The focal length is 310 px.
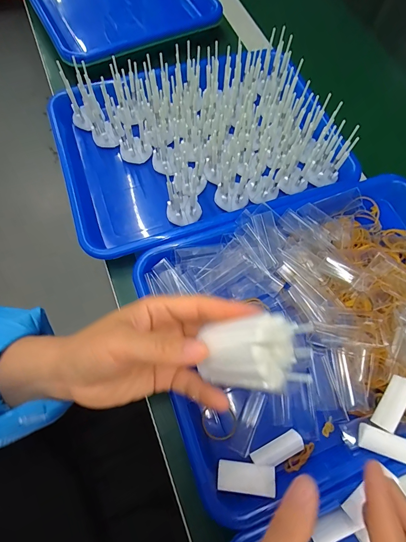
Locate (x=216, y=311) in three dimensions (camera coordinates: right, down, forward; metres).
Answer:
(0.009, 0.028, 0.212)

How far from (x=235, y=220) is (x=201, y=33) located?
13.25 inches

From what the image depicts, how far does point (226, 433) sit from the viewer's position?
27.8 centimetres

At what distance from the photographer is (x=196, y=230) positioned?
12.87 inches

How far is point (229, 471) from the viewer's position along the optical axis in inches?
10.00

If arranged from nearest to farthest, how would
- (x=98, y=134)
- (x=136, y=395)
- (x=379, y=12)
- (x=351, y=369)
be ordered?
(x=136, y=395) → (x=351, y=369) → (x=98, y=134) → (x=379, y=12)

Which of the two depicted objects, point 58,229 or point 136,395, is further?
point 58,229

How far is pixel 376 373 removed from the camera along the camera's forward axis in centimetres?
28.9

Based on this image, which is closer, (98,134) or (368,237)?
(368,237)

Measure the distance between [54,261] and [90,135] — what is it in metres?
1.753

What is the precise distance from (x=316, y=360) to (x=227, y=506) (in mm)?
143

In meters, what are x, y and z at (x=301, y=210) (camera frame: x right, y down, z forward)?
(0.107, -0.065, 0.336)

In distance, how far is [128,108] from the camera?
1.285ft

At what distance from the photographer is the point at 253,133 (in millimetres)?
379

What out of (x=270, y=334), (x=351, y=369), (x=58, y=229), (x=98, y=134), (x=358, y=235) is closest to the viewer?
(x=270, y=334)

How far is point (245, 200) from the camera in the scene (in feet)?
1.211

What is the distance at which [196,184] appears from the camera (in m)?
0.365

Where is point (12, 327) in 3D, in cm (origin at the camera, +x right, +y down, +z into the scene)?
(-15.9, 4.7, 26.0)

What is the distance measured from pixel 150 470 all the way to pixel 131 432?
43 millimetres

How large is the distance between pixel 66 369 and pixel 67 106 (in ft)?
1.113

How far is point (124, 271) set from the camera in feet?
1.127

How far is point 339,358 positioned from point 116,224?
272 mm

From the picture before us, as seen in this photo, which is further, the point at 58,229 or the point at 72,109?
the point at 58,229
